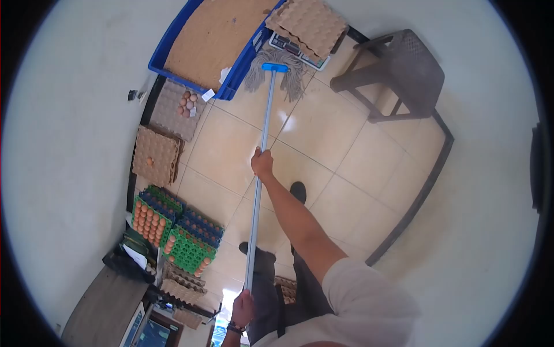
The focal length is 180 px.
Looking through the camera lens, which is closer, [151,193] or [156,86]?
[156,86]

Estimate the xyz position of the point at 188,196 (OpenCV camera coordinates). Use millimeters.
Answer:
(-555, 185, 1073)

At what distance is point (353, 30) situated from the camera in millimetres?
719

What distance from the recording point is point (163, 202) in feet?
3.174

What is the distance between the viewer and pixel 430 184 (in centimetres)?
91.1

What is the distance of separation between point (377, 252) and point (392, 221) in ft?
0.966

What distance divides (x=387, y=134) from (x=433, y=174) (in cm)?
53.9

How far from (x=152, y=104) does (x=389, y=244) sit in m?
1.949

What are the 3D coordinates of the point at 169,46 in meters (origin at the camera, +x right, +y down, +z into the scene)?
(-0.523, -0.619, 0.633)

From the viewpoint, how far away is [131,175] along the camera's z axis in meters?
0.939

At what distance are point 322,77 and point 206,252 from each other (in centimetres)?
115.4

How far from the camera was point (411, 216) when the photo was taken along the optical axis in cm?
103.1

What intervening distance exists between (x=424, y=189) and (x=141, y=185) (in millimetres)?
2143

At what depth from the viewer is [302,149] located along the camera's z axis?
3.248 feet

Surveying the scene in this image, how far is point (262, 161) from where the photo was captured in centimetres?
55.9

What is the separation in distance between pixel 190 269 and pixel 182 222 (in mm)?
331

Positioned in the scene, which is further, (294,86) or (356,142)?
(356,142)

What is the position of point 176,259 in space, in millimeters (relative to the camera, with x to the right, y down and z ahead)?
(-588, 563, 875)

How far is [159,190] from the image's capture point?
97.9 cm

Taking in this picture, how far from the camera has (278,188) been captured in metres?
0.478
